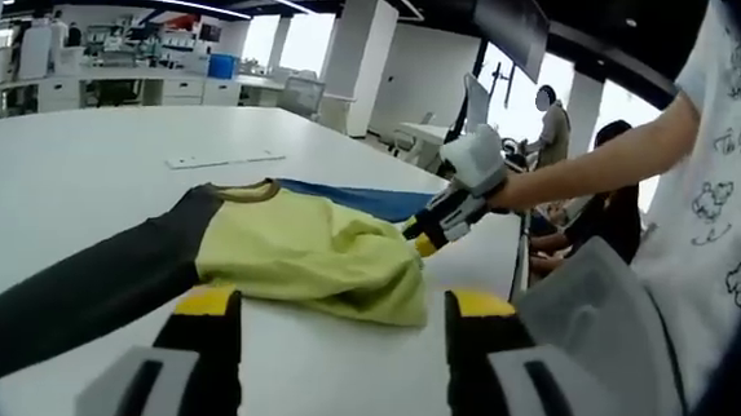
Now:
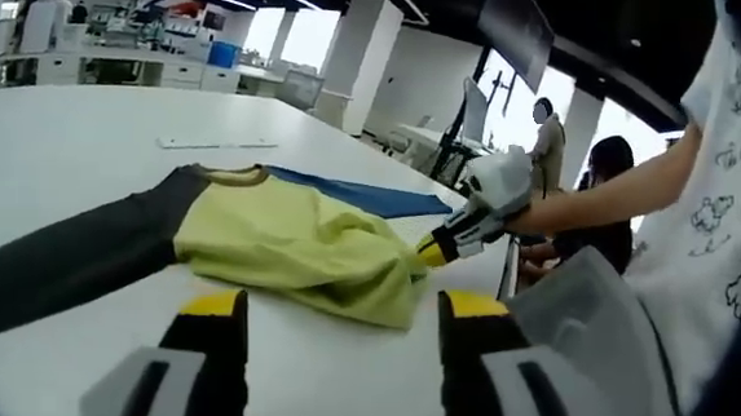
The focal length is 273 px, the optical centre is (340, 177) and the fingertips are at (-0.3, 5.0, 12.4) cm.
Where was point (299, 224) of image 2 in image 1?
[313, 235]
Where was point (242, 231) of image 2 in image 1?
[259, 248]
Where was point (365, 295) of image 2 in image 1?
[383, 298]
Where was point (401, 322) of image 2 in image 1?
[417, 321]
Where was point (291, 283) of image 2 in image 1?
[311, 294]
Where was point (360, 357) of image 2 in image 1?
[379, 359]
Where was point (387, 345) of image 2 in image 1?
[405, 345]
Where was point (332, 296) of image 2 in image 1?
[352, 302]
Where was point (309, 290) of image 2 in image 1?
[329, 299]
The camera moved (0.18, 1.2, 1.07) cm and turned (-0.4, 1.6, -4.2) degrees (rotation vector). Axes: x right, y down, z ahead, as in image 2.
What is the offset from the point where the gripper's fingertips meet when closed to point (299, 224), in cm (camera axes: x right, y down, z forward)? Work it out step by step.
Match in image 1: (313, 235)
Lens distortion: small
Without the rotation = (313, 235) rotated by (0.4, -1.6, 4.2) degrees = (301, 231)
Disparity in y = 231 − 224 = 7 px, too small to triangulate
Depth by eye ≈ 36.5 cm
Right of the camera ≈ -5.6 cm
Down from the camera ≈ 6.4 cm
Offset = (right, down, depth) − fingertips = (-5.6, 6.4, 36.5) − (-0.3, 5.0, 12.4) = (-5.3, 1.4, 24.1) cm
Between the fingers? no
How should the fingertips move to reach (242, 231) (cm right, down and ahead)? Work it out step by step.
Match in image 1: (259, 248)
Lens distortion: small
Without the rotation = (259, 248) rotated by (0.4, -1.6, 4.2) degrees = (246, 240)
Disparity in y = 240 − 231 = 9 px, too small to triangulate
Depth by eye ≈ 30.3 cm
Right of the camera ≈ -11.6 cm
Down from the camera ≈ 6.5 cm
Offset = (right, down, depth) − fingertips = (-11.6, 6.5, 30.3) − (-0.3, 5.0, 12.4) = (-11.3, 1.5, 17.9) cm
Between the fingers? no
